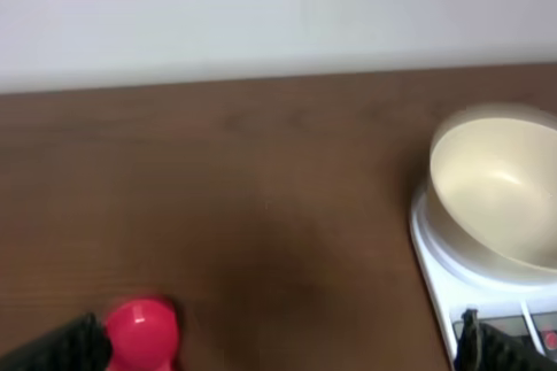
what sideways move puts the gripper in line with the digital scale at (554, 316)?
Right: 24 cm.

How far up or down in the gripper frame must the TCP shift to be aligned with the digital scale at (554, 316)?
Down: 16 cm.

